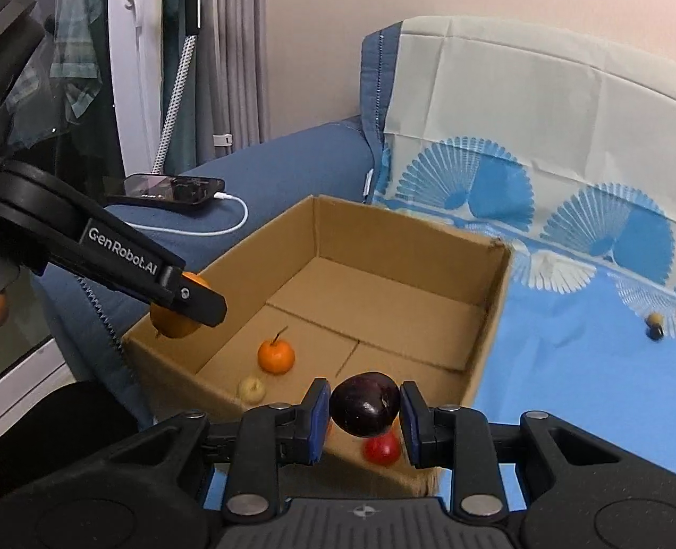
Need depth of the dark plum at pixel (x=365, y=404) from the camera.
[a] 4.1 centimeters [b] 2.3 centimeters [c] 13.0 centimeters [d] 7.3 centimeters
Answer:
c
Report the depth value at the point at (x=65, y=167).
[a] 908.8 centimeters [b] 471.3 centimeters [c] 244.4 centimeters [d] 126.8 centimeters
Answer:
d
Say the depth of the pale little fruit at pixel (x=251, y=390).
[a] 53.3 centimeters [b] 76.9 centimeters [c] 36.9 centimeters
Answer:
c
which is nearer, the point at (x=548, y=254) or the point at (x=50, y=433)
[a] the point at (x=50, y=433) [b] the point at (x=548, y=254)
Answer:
a
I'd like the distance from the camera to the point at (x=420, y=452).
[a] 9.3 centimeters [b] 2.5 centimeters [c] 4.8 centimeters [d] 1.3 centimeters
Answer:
a
